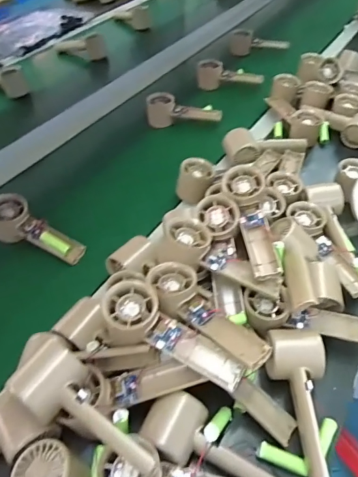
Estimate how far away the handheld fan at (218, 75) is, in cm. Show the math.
Endpoints: (197, 84), (263, 75)
Real span: about 16.5 cm
Apparent span = sqrt((263 - 197)^2 + (84 - 75)^2) = 67 px
Focal length: about 390 px
Depth = focal length * real span / apparent span = 390 * 16.5 / 67 = 96.0 cm
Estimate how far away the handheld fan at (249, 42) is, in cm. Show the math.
Endpoints: (228, 43), (290, 43)
Real span: about 17.6 cm
Apparent span = 290 - 228 = 62 px
Depth = focal length * real span / apparent span = 390 * 17.6 / 62 = 110.7 cm
